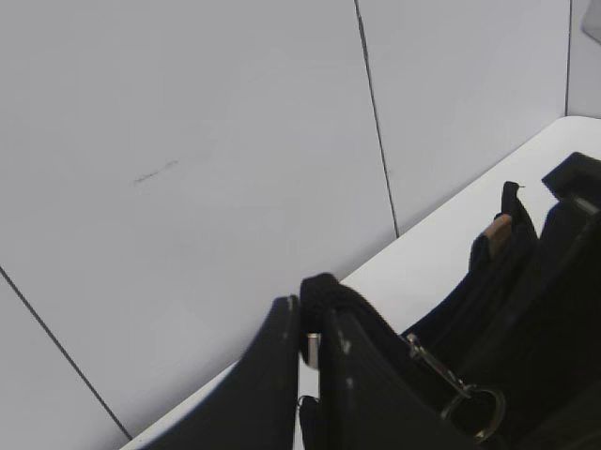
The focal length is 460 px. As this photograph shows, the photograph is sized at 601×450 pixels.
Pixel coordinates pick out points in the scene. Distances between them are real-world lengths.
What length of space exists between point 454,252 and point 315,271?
17.0cm

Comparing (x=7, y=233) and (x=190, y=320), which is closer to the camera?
(x=7, y=233)

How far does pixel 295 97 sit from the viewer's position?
1.534 ft

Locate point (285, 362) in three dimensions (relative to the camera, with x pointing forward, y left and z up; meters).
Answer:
(0.086, 0.003, -0.028)

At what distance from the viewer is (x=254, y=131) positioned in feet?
1.483

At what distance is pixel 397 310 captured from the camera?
0.510 metres

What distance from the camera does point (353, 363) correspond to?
0.280 feet

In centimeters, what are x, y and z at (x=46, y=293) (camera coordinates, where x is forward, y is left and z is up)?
(38.2, 20.8, -6.9)

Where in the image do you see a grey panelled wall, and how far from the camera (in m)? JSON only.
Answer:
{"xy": [187, 141], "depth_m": 0.414}

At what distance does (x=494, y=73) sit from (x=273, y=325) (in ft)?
2.115

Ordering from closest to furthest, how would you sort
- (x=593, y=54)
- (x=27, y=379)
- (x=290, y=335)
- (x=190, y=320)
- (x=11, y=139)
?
(x=290, y=335), (x=11, y=139), (x=27, y=379), (x=190, y=320), (x=593, y=54)

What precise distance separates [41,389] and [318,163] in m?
0.338

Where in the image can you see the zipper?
[461,399]

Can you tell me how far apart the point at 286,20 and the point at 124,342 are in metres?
0.339

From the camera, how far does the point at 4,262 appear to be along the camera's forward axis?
1.169 ft

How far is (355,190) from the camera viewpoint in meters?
0.558

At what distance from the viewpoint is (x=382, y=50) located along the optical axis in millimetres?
515

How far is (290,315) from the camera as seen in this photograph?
104 mm

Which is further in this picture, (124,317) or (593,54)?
(593,54)
